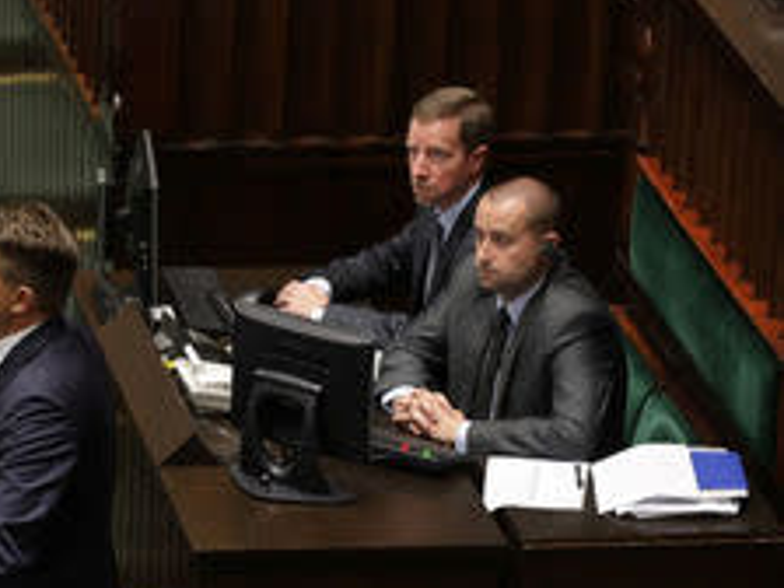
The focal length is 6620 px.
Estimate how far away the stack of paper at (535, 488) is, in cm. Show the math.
Opposite edges: (481, 482), (588, 482)
Physical span ≈ 19.0 cm
Apparent span = 588 - 481 = 107 px
Distance from the camera = focal length · physical span / apparent span = 6620 · 19.0 / 107 = 1175.5 cm
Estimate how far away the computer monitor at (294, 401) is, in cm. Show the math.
Opposite edges: (266, 303), (266, 499)
Physical span ≈ 34.0 cm
Apparent span = 499 - 303 = 196 px
Distance from the camera = focal length · physical span / apparent span = 6620 · 34.0 / 196 = 1148.4 cm
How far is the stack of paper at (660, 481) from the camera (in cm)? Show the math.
Opposite edges: (590, 481), (747, 477)
Physical span ≈ 27.2 cm
Apparent span = √((747 - 590)² + (481 - 477)²) = 157 px
Distance from the camera = focal length · physical span / apparent span = 6620 · 27.2 / 157 = 1146.9 cm
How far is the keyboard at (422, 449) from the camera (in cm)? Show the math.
Opposite edges: (370, 421), (467, 464)
Physical span ≈ 19.0 cm
Apparent span = √((467 - 370)² + (464 - 421)²) = 106 px
Distance from the camera = focal length · physical span / apparent span = 6620 · 19.0 / 106 = 1186.6 cm
